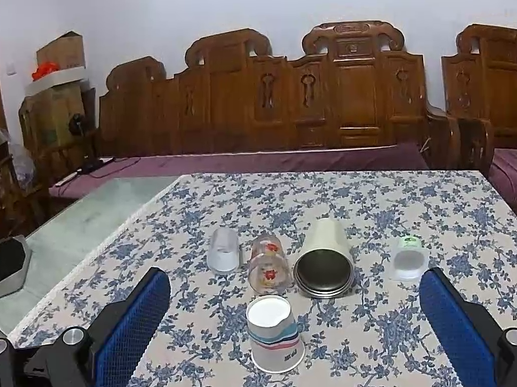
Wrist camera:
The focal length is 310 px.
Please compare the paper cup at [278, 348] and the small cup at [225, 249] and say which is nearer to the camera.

The paper cup.

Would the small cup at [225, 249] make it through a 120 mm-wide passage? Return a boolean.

True

